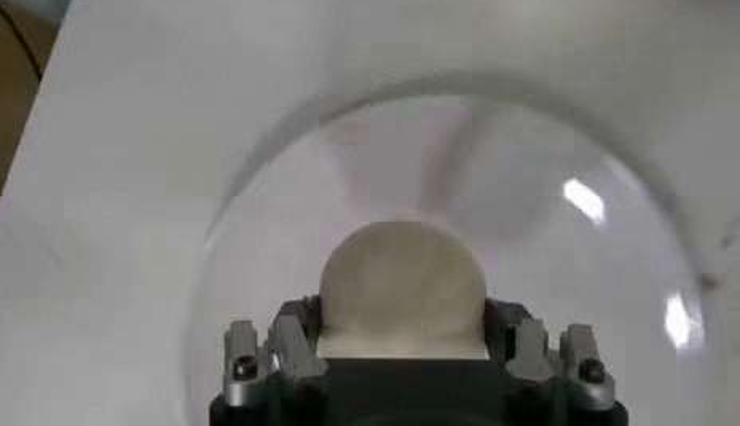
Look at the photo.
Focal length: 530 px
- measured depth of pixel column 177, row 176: 33.2 cm.
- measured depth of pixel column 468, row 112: 30.9 cm.
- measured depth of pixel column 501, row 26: 32.6 cm.
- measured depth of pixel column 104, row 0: 32.5 cm.
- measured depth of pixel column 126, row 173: 33.2 cm.
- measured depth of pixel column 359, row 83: 32.9 cm.
